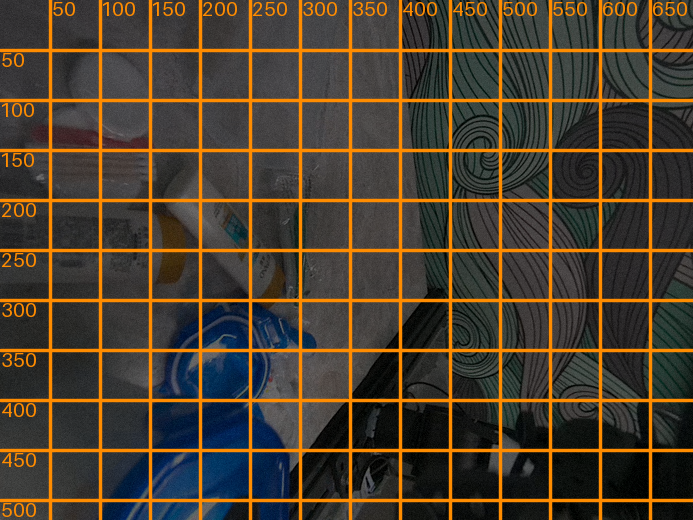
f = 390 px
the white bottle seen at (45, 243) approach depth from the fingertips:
11.6 cm
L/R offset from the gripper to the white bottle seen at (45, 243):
13.7 cm left
